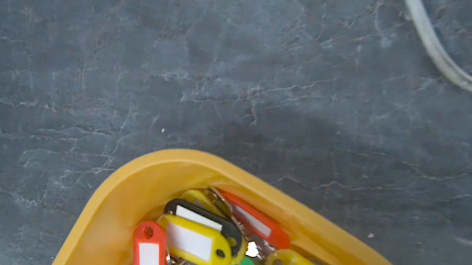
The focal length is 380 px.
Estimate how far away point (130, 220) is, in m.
0.210
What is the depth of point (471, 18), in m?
0.219
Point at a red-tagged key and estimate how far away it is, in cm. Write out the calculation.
Pixel: (262, 225)
Opposite edges: (228, 204), (290, 244)
Size in pixels = √((290 − 228)² + (244 − 204)²) = 74 px
Real size ≈ 3.9 cm
Depth = focal length × real size ÷ size in pixels = 380 × 3.9 ÷ 74 = 20.0 cm
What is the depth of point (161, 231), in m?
0.214
